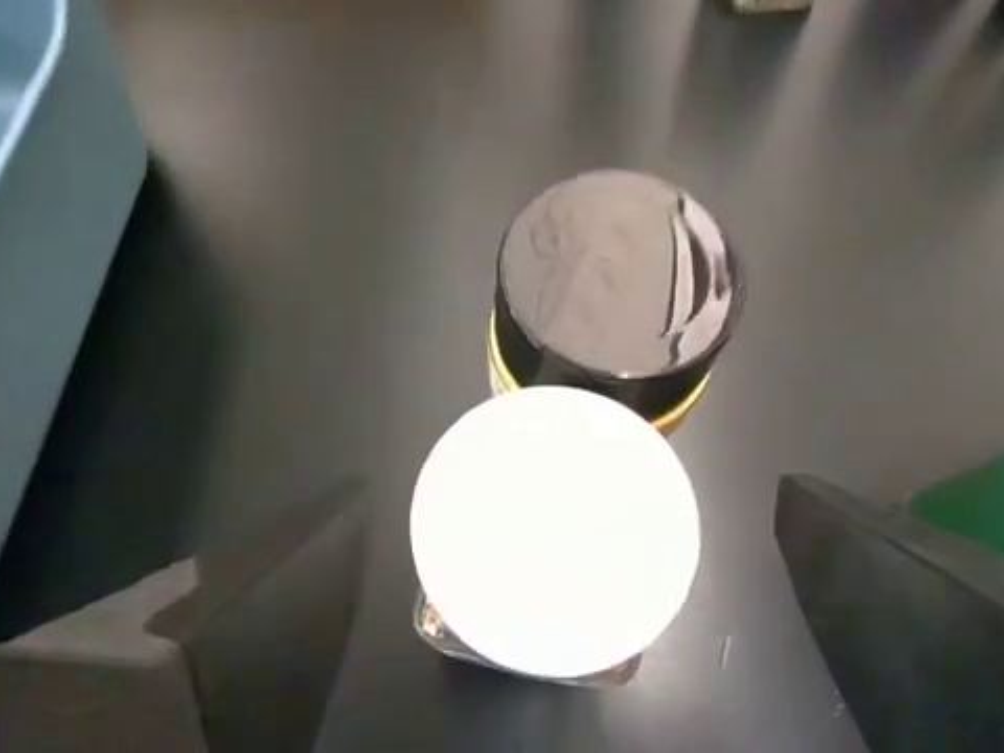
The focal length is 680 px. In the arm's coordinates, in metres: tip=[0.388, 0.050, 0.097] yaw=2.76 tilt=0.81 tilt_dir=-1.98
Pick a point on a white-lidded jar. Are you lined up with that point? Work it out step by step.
White-lidded jar: pixel (553, 530)
Going straight down, the gripper lands at: (578, 500)
Error right in the image: about -0.005 m
Error up in the image: about -0.006 m
Image right, in the arm's axes = (cos(yaw), sin(yaw)) = (cos(2.76), sin(2.76)) = (-0.928, 0.372)
Image up, in the arm's axes = (-sin(yaw), cos(yaw)) = (-0.372, -0.928)
Move = error right * image right + error up * image up = -0.005 * (-0.928, 0.372) + (-0.006) * (-0.372, -0.928) = (0.007, 0.004) m
Target = tip + move = (0.388, 0.050) + (0.007, 0.004) = (0.395, 0.054) m
Distance to move = sqrt(0.007^2 + 0.004^2) = 0.008 m
Lined up (within 0.02 m)? 0.008 < 0.02, so yes
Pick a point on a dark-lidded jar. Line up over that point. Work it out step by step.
Dark-lidded jar: pixel (615, 283)
Going straight down, the gripper lands at: (578, 500)
Error right in the image: about 0.007 m
Error up in the image: about 0.034 m
Image right, in the arm's axes = (cos(yaw), sin(yaw)) = (cos(2.76), sin(2.76)) = (-0.928, 0.372)
Image up, in the arm's axes = (-sin(yaw), cos(yaw)) = (-0.372, -0.928)
Move = error right * image right + error up * image up = 0.007 * (-0.928, 0.372) + 0.034 * (-0.372, -0.928) = (-0.019, -0.029) m
Target = tip + move = (0.388, 0.050) + (-0.019, -0.029) = (0.369, 0.021) m
Distance to move = sqrt((-0.019)^2 + (-0.029)^2) = 0.035 m
Lined up to begin with (within 0.02 m)? 0.035 >= 0.02, so no
